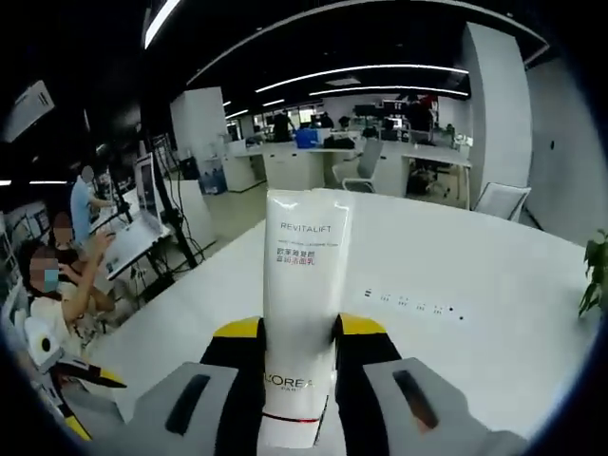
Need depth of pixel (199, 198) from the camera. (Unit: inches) 75.3 inches
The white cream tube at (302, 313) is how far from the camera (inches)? 3.7 inches
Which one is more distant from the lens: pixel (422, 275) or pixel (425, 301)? pixel (422, 275)
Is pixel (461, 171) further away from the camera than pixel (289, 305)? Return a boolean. true
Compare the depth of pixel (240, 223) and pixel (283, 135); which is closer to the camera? pixel (240, 223)
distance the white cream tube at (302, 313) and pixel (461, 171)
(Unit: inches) 160.2 inches
